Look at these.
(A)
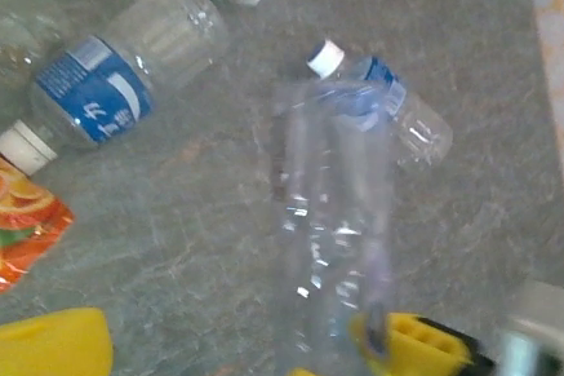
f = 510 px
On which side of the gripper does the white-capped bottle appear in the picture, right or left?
Right.
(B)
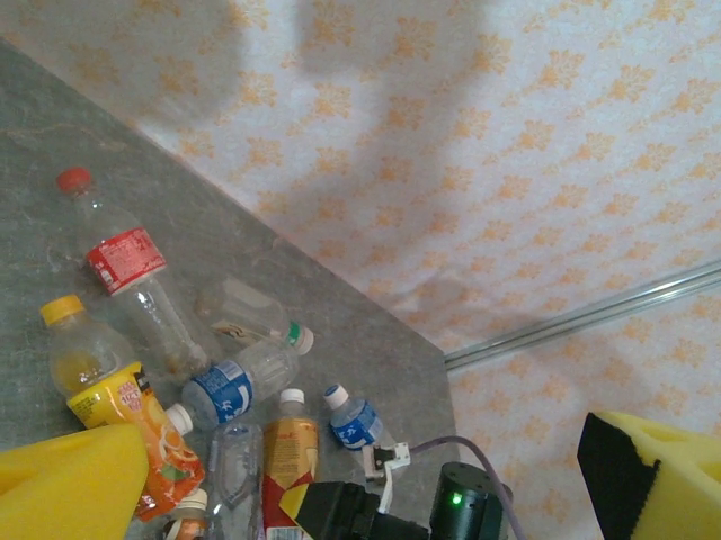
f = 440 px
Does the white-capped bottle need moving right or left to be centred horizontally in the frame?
Right.
